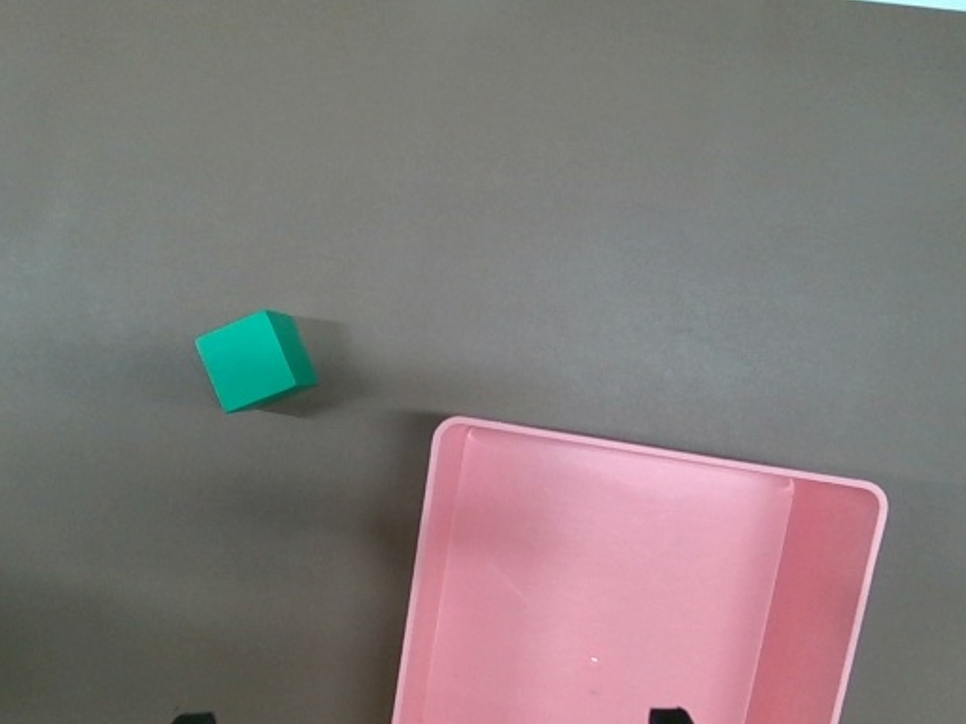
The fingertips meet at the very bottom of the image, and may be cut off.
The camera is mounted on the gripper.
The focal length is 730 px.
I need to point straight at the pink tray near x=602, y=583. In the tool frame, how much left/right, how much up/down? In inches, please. right 3.7, down 2.5
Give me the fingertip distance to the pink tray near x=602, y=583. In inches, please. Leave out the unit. 13.4
